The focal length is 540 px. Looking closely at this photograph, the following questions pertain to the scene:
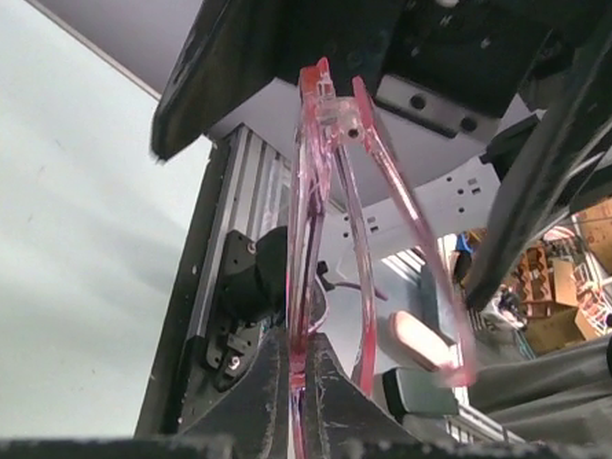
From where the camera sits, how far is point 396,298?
3.105 feet

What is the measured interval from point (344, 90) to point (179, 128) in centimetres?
7.5

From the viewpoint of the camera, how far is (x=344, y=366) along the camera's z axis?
74.3cm

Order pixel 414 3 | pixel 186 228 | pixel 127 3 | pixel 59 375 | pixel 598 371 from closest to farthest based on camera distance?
1. pixel 414 3
2. pixel 59 375
3. pixel 186 228
4. pixel 127 3
5. pixel 598 371

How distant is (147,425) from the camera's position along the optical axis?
1.654 feet

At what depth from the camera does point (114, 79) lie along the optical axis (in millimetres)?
690

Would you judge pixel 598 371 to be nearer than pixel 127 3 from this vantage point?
No

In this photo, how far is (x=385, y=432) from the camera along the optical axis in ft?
0.26

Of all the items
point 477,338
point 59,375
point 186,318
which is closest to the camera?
point 59,375

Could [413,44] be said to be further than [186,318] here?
No

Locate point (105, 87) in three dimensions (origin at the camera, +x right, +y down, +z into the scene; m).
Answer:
(-0.248, -0.175, 0.671)

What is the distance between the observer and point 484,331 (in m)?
3.07

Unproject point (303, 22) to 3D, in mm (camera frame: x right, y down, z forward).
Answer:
(-1, -72, 193)

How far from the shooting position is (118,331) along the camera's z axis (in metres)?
0.53

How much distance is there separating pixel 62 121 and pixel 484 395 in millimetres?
1600

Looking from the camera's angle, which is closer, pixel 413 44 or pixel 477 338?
pixel 413 44

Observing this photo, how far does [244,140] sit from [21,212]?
1.275ft

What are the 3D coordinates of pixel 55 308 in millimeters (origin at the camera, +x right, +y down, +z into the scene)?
(-231, 73, 488)

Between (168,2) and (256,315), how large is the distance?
424mm

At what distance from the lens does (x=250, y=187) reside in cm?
79.2

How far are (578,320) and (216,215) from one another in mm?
3220

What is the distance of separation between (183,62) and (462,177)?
42.5 cm

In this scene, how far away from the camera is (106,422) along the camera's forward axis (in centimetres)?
47.2
